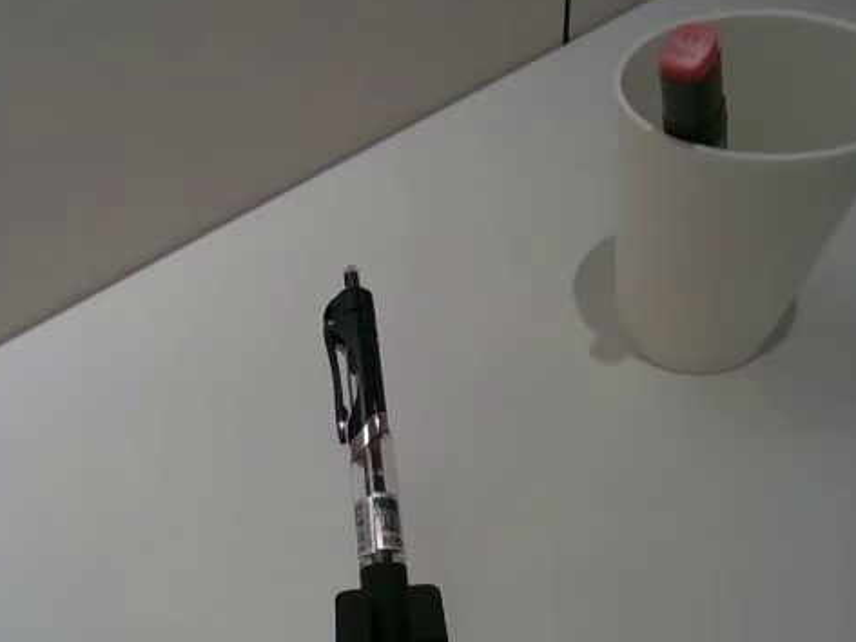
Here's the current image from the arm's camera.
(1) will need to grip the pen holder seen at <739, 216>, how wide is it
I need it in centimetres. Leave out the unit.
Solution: 8.6
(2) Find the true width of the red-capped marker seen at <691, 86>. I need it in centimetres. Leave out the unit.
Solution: 1.6
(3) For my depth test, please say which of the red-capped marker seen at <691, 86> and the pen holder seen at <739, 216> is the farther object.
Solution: pen holder
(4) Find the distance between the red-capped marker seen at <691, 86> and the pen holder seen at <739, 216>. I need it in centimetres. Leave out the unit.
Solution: 5.0
